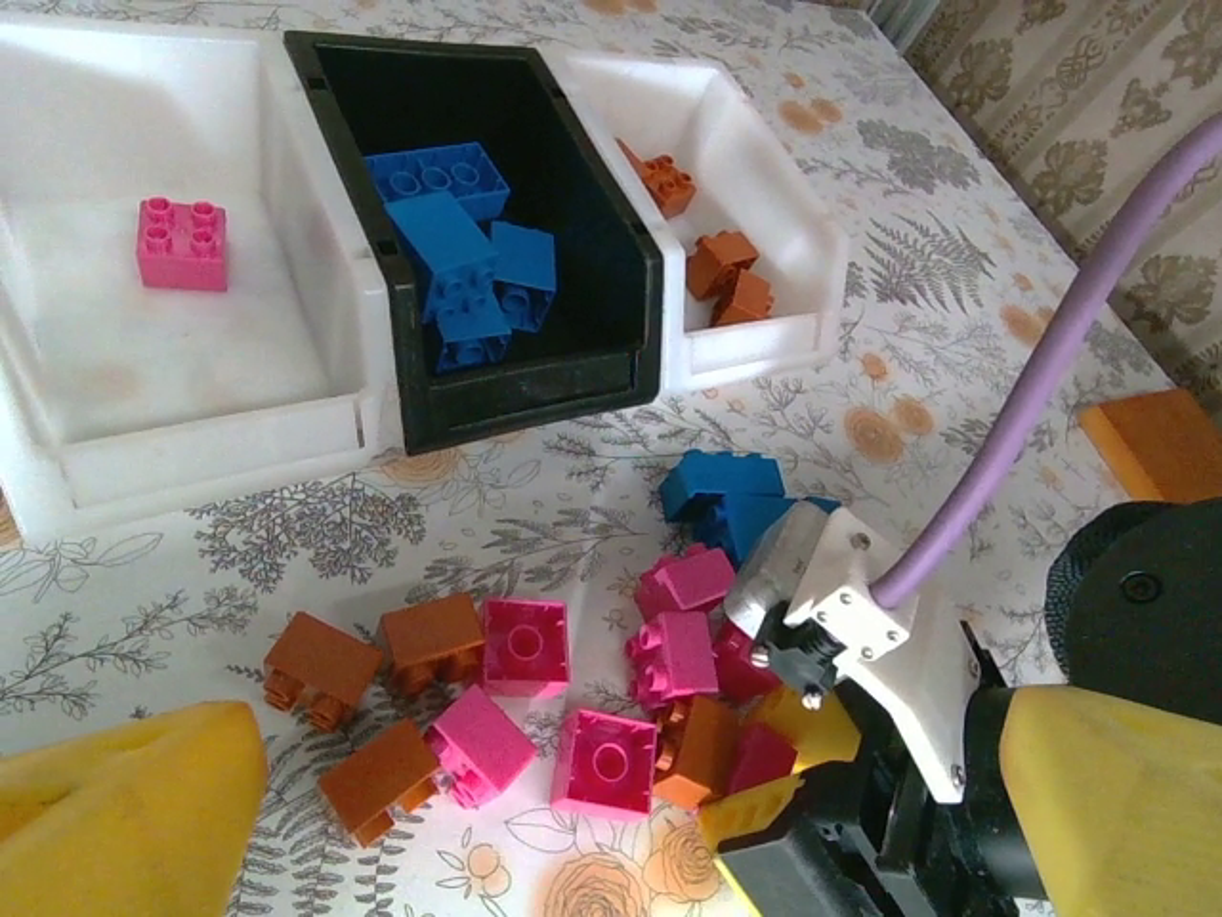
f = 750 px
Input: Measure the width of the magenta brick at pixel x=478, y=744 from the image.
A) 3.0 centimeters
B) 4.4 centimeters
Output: A
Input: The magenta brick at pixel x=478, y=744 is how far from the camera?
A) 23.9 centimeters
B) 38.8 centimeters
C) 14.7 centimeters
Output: A
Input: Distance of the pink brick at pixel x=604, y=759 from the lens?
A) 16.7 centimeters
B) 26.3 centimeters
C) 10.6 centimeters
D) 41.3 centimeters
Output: B
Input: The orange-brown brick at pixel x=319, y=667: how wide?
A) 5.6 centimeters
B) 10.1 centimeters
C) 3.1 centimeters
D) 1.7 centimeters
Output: C
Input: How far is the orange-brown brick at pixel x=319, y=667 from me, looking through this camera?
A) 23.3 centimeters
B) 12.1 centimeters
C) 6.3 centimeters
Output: A
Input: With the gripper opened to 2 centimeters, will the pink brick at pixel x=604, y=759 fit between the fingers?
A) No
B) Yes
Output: A
